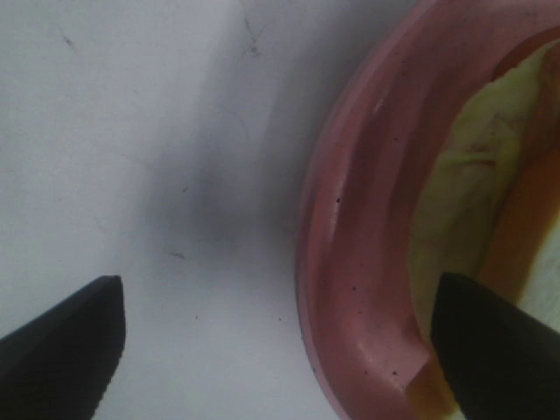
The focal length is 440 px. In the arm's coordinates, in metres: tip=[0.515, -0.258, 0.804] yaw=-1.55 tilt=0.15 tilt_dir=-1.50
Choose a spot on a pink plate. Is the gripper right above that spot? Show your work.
Pink plate: pixel (388, 127)
Going straight down, the gripper lands at: (257, 231)
Offset right in the image ~ 0.048 m
Offset up in the image ~ 0.039 m
Image right, in the arm's axes = (cos(yaw), sin(yaw)) = (cos(-1.55), sin(-1.55)) = (0.021, -1.000)
Image up, in the arm's axes = (-sin(yaw), cos(yaw)) = (1.000, 0.021)
Move = offset right * image right + offset up * image up = 0.048 * (0.021, -1.000) + 0.039 * (1.000, 0.021) = (0.040, -0.047) m
Goal = tip + move = (0.515, -0.258) + (0.040, -0.047) = (0.555, -0.305) m
Distance to move = sqrt(0.040**2 + (-0.047)**2) = 0.062 m
Lined up (within 0.02 m)? 0.062 >= 0.02, so no
